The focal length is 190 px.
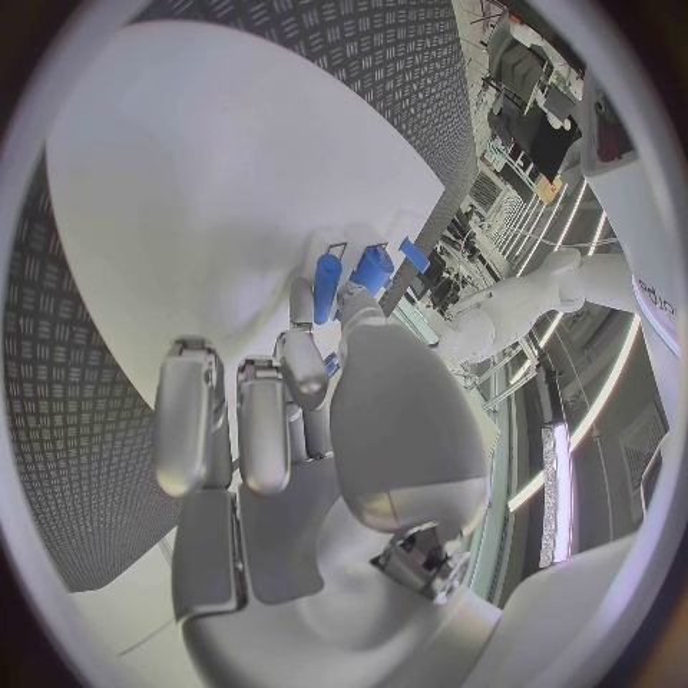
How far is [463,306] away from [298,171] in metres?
0.410

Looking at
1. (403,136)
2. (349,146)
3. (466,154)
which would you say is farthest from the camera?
(466,154)

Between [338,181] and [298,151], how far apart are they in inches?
1.36

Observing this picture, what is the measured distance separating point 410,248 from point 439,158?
0.101 m

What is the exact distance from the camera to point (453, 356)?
1.137 feet

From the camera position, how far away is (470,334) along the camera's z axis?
325mm

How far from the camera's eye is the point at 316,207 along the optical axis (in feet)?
0.315

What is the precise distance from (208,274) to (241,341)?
0.052m

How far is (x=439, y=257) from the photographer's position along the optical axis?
1.687 metres

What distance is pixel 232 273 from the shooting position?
8.1 centimetres

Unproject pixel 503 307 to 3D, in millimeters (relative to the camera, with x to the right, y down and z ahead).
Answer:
(340, -59, 307)

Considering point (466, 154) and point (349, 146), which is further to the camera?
point (466, 154)

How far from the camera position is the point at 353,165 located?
94mm

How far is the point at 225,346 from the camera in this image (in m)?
0.108

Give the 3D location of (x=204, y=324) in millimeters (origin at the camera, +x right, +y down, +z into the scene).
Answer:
(-68, -8, 84)

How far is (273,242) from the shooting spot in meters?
0.090

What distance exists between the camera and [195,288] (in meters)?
0.069

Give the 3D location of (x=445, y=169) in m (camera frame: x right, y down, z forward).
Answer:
(0.152, -0.198, 0.208)

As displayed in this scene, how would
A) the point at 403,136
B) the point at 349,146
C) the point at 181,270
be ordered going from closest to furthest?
the point at 181,270
the point at 349,146
the point at 403,136

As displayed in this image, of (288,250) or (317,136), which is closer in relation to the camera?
(317,136)

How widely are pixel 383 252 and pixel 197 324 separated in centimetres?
13.4

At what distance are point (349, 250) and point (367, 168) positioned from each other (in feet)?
0.152

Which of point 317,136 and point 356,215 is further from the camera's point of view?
point 356,215
